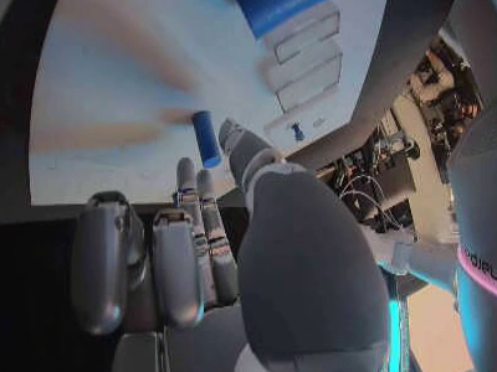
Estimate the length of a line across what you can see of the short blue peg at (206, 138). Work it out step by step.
Actual size ~ 4.3 cm
Endpoints: (200, 111), (213, 167)
Size in the image = sqrt((213 - 200)**2 + (167 - 111)**2) = 57 px
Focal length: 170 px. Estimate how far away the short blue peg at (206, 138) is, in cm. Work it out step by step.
Distance from the camera = focal length * actual size / size in the image = 170 * 4.3 / 57 = 12.8 cm
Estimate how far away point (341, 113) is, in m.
0.26
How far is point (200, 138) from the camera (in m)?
0.13
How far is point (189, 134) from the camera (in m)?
0.17
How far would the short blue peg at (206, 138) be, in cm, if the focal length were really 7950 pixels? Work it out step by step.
Distance from the camera = focal length * actual size / size in the image = 7950 * 4.3 / 57 = 599.7 cm
